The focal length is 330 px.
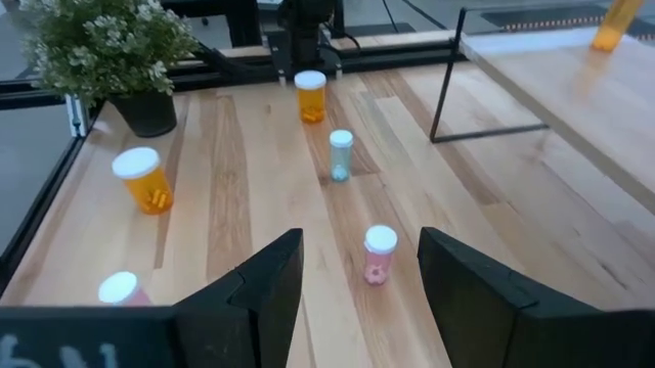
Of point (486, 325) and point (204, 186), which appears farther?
point (204, 186)

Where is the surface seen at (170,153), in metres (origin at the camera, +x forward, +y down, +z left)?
(0.460, -0.044, 0.227)

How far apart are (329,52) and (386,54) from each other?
12.0 centimetres

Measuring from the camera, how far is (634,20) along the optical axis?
341 mm

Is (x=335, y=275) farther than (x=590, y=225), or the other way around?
(x=590, y=225)

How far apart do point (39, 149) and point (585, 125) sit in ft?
2.12

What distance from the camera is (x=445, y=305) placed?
0.09 m

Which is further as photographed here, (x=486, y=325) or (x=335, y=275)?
(x=335, y=275)

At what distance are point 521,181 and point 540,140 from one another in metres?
0.11

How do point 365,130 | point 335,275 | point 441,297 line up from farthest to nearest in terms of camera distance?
point 365,130, point 335,275, point 441,297

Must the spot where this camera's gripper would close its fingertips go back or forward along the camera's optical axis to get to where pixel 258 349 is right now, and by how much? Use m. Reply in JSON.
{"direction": "back", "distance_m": 0.046}

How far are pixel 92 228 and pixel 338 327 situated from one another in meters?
0.29

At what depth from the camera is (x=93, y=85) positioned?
1.197 ft

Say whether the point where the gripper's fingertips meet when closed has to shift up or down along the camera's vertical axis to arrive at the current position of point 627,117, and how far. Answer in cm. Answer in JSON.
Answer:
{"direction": "up", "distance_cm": 7.2}

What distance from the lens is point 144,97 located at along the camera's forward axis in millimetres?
435

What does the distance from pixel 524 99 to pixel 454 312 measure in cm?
27.6

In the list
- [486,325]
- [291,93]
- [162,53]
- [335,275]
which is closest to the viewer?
[486,325]

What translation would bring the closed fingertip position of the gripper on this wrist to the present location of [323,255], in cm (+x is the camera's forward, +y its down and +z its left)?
(22.9, 5.2, 1.9)

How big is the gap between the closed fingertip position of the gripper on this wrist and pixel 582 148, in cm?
22.3

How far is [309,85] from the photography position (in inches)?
18.59

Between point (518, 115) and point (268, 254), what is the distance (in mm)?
563

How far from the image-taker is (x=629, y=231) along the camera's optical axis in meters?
0.36

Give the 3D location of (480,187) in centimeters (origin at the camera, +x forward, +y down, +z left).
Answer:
(41.0, 0.3, -18.4)

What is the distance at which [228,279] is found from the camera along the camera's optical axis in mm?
69

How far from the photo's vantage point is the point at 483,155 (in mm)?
456

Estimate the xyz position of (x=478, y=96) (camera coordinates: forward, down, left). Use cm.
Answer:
(57.6, -15.6, -25.5)

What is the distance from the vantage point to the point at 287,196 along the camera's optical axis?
1.308 ft
